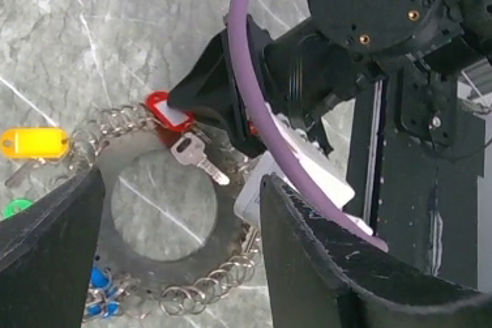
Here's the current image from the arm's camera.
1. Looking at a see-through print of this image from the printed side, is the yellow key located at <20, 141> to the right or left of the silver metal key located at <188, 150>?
left
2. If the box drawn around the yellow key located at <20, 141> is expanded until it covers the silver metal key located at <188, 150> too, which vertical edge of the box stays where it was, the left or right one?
left
